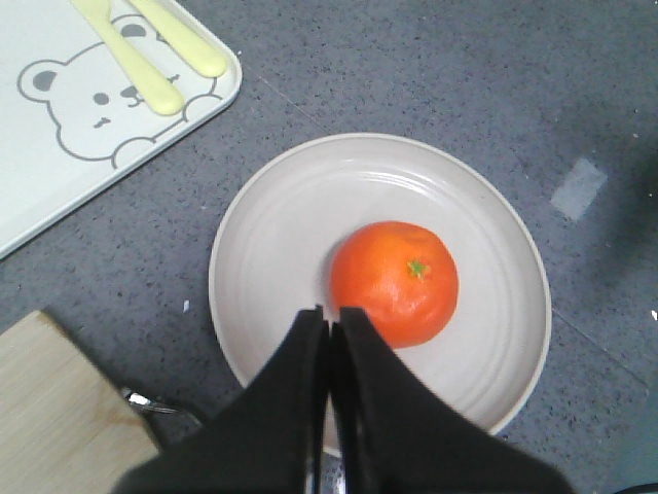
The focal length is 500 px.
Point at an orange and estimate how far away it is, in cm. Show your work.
Location: (394, 270)
Edge pixels: (343, 243), (451, 316)
Size in pixels = √((451 − 343)² + (316 − 243)²) = 130 px
Physical size ≈ 7.0 cm
Depth = focal length × physical size / size in pixels = 500 × 7.0 / 130 = 26.9 cm
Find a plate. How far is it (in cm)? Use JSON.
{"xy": [336, 184], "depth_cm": 33.5}
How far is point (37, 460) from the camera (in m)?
0.235
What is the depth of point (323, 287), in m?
0.311
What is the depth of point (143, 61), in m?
0.348
